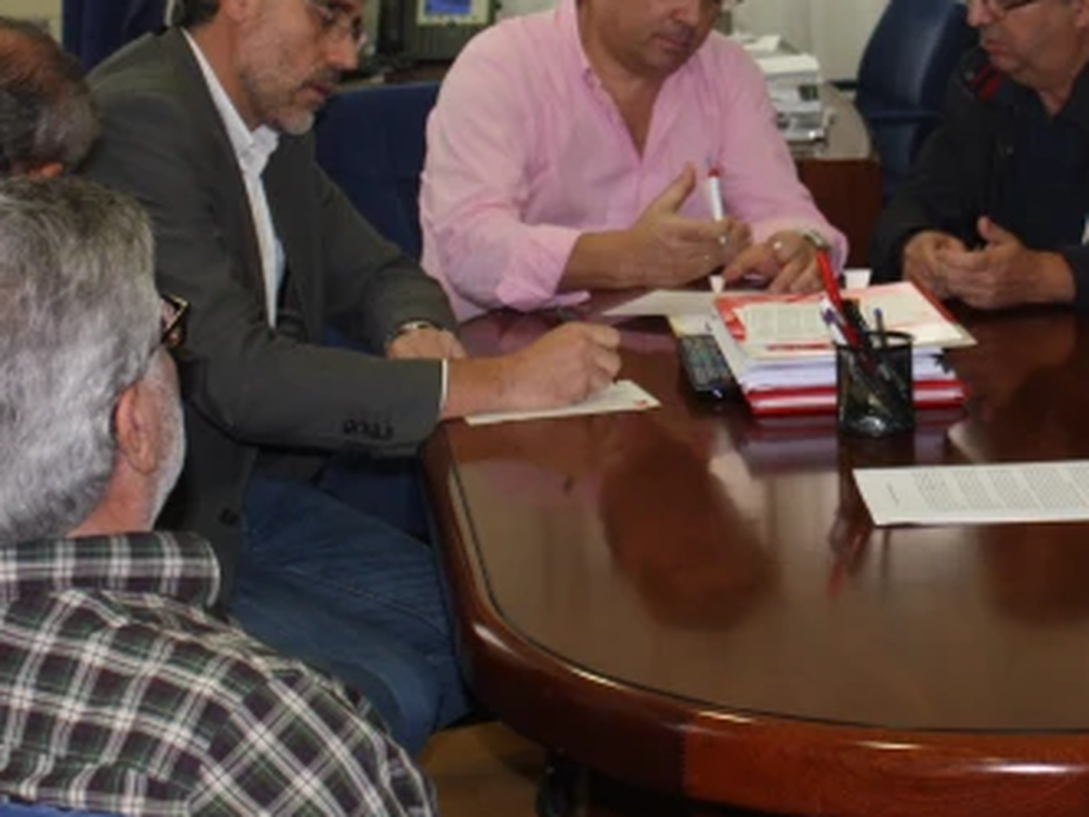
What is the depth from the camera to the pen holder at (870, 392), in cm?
244.5
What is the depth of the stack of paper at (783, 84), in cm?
481.6
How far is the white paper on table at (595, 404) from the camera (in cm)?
261.5
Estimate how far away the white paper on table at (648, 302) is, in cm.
308.4
